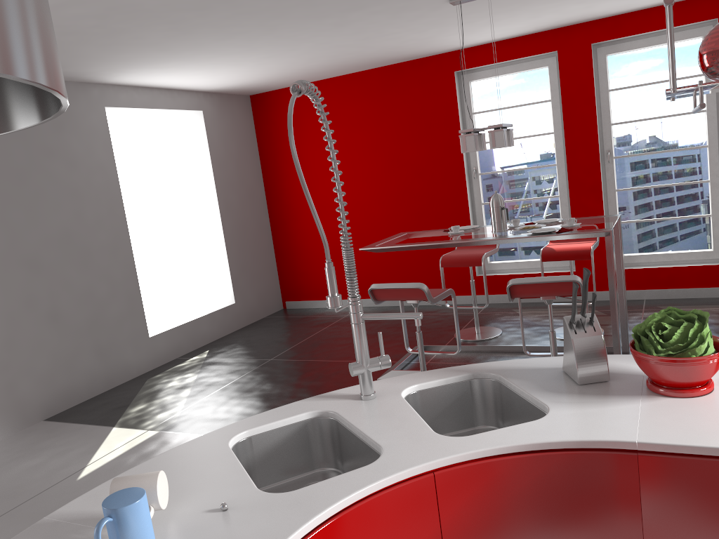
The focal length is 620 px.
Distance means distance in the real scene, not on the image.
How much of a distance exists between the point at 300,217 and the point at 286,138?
927 millimetres

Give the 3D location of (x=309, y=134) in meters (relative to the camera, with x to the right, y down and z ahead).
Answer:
(-0.57, -1.54, 7.11)

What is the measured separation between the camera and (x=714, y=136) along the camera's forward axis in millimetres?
5482

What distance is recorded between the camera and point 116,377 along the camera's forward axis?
17.8ft

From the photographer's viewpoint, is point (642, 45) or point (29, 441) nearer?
point (29, 441)

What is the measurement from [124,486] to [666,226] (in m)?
5.69

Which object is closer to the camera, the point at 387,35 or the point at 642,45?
the point at 387,35

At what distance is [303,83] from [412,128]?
5.11 m

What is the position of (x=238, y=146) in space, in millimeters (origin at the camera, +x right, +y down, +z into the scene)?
(-1384, -1408, 7114)

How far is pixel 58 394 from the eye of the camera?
4908 mm

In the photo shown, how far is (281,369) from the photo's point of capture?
525cm

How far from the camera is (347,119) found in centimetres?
686

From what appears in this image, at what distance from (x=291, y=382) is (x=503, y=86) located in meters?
3.59

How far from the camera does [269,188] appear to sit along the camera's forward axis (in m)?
7.50

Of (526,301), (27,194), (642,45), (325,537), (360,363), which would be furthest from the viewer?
(526,301)

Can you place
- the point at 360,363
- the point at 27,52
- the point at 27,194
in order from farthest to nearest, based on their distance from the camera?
the point at 27,194
the point at 360,363
the point at 27,52

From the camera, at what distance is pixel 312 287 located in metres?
7.50

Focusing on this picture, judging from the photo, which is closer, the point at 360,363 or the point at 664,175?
the point at 360,363

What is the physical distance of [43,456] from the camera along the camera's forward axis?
13.4ft

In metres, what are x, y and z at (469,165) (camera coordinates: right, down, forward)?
(1.15, -1.08, 6.51)

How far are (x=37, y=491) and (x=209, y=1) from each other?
296cm

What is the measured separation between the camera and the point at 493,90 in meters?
6.25

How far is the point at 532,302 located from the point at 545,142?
5.24 ft
